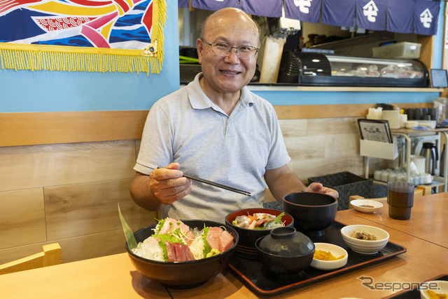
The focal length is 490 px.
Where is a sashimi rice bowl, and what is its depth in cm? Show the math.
Pixel: (183, 250)
Endpoints: (130, 256), (236, 243)
Apparent size = sqrt((236 - 130)**2 + (256 - 243)**2) = 107 px
Physical size ~ 22.6 cm
Depth = focal length * physical size / apparent size = 490 * 22.6 / 107 = 103.5 cm
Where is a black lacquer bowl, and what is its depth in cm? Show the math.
Pixel: (183, 269)
Endpoints: (134, 266), (234, 253)
Apparent size = sqrt((234 - 134)**2 + (266 - 253)**2) = 101 px
Physical size ~ 20.2 cm
Depth = focal length * physical size / apparent size = 490 * 20.2 / 101 = 98.0 cm
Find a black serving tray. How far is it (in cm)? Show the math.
Pixel: (309, 275)
Endpoints: (240, 279), (404, 247)
Apparent size = sqrt((404 - 240)**2 + (279 - 247)**2) = 167 px
Physical size ~ 36.2 cm
Depth = focal length * physical size / apparent size = 490 * 36.2 / 167 = 106.2 cm
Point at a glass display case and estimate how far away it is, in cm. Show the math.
Pixel: (350, 71)
Endpoints: (280, 67), (427, 75)
Apparent size = sqrt((427 - 280)**2 + (75 - 67)**2) = 147 px
Physical size ~ 95.4 cm
Depth = focal length * physical size / apparent size = 490 * 95.4 / 147 = 318.0 cm
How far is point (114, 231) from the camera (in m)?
1.898
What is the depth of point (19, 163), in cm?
170.4
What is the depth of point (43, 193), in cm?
175.3
